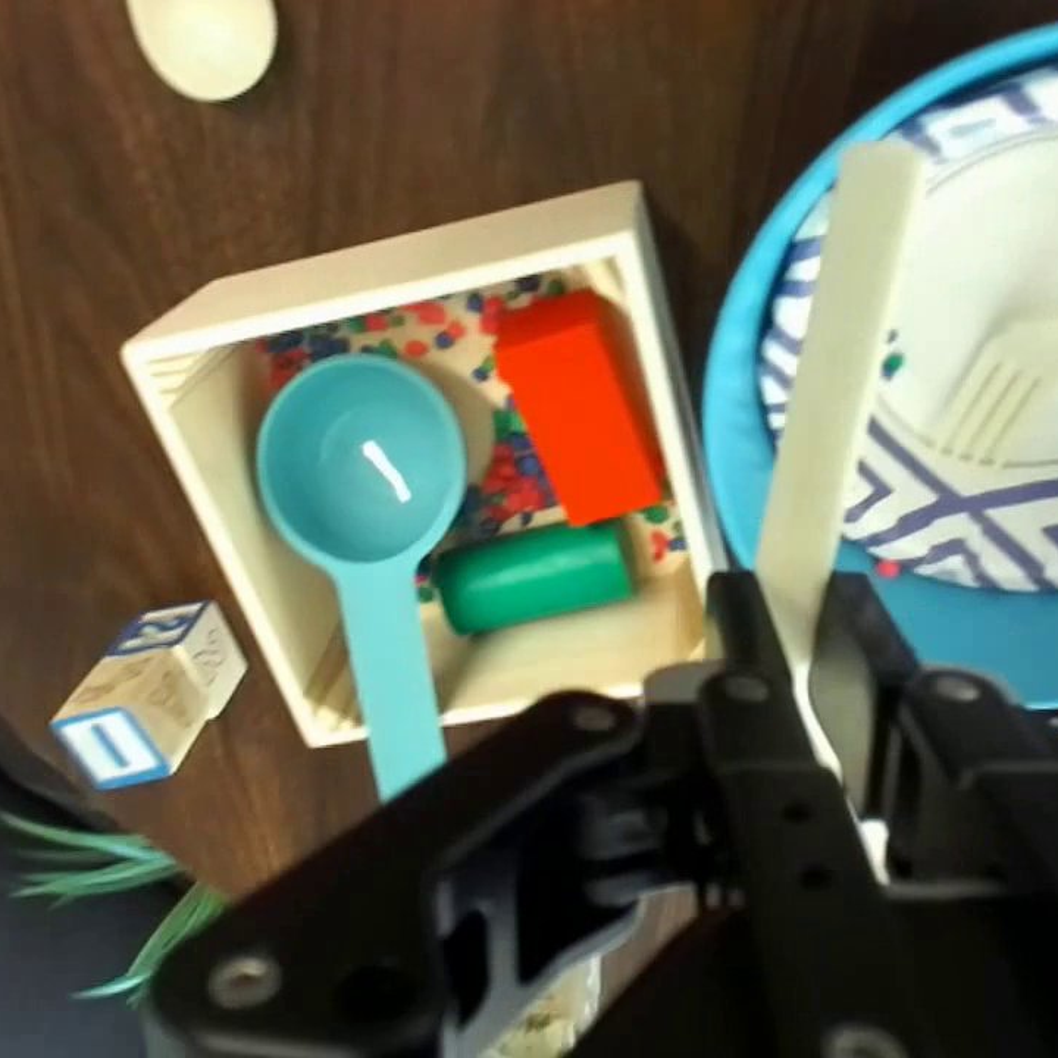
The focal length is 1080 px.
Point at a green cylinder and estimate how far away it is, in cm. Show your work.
Position in the image: (535, 575)
Edge pixels: (439, 595), (624, 554)
Apparent size = √((624 − 439)² + (595 − 554)²) = 189 px
Physical size ≈ 6.0 cm
Distance from the camera = focal length × physical size ÷ apparent size = 1080 × 6.0 ÷ 189 = 34.3 cm
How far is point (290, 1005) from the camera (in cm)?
8.1
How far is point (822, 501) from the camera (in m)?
0.169
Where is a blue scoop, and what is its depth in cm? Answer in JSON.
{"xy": [359, 435], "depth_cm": 31.7}
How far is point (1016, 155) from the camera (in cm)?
26.4
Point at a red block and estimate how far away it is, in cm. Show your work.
Position in the image: (562, 347)
Edge pixels: (549, 300), (609, 517)
Apparent size = √((609 − 549)² + (517 − 300)²) = 225 px
Physical size ≈ 6.4 cm
Distance from the camera = focal length × physical size ÷ apparent size = 1080 × 6.4 ÷ 225 = 30.7 cm
